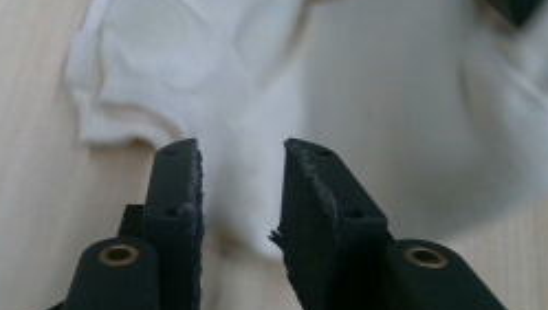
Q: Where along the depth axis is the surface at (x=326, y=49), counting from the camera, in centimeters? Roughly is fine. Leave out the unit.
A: 15
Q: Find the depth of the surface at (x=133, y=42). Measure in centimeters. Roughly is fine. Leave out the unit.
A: 14
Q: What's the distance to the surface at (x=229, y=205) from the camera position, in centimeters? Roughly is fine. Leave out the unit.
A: 13
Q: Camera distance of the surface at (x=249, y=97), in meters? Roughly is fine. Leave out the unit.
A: 0.14
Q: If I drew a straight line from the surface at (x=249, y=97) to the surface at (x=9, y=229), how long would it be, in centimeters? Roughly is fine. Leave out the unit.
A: 8
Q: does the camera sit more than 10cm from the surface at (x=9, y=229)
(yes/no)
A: Yes.
